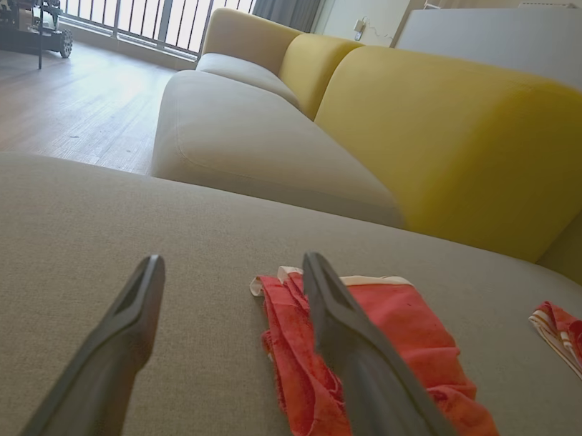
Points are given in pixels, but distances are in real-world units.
Prompt: Say how far the point at x=422, y=369 is from the point at x=414, y=5.
Response: Best guess: 2.04m.

Prompt: Say how far the point at x=29, y=104 is from the point at x=306, y=88.
Response: Best guess: 1.39m.

Prompt: Say how far the point at x=253, y=89 is from the point at x=404, y=188.
Response: Best guess: 0.87m.

Prompt: How far into the scene is the point at x=414, y=5, counting from the camera?
Response: The depth is 1.86m.

Prompt: I want to know how far the point at x=422, y=369 is from the camera.
Response: The camera is 0.25m from the point at x=422, y=369.

Prompt: Please report the distance between the lens and the point at x=404, y=188.
Response: 0.95m or so.

Prompt: Compared with the point at x=29, y=104, is the point at x=306, y=88 farther from the camera? (Y/N)
Response: Y.

